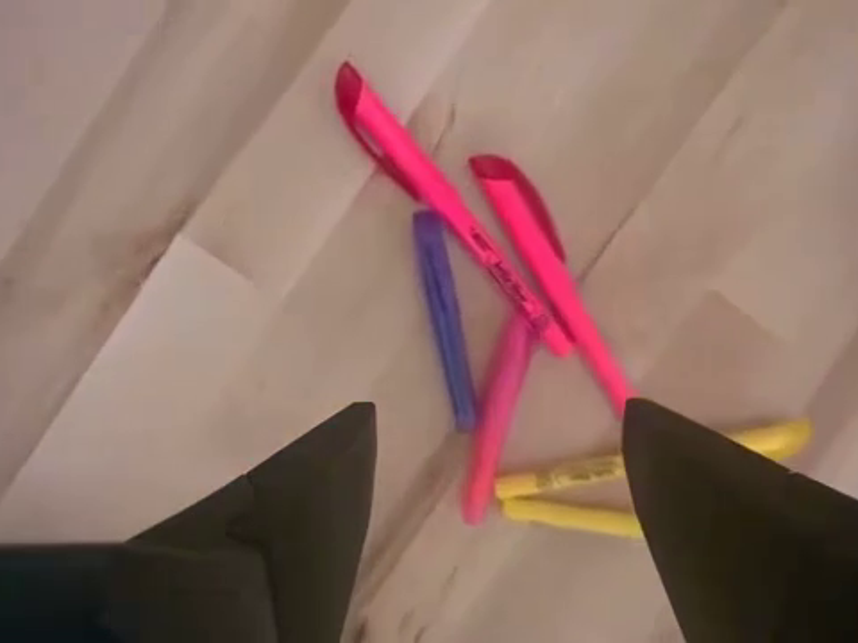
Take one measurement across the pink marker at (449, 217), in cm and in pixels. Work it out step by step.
True size ≈ 13.6 cm
Opposite edges: (336, 81), (563, 354)
Size in the image = sqrt((563 - 336)^2 + (354 - 81)^2) = 355 px
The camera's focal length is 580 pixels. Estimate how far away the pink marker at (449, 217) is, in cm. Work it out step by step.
Distance from the camera = focal length * true size / size in the image = 580 * 13.6 / 355 = 22.2 cm
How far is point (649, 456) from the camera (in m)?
0.09
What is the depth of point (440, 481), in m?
0.24
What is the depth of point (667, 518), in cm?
8.9
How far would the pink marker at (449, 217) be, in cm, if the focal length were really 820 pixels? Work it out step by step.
Distance from the camera = focal length * true size / size in the image = 820 * 13.6 / 355 = 31.4 cm
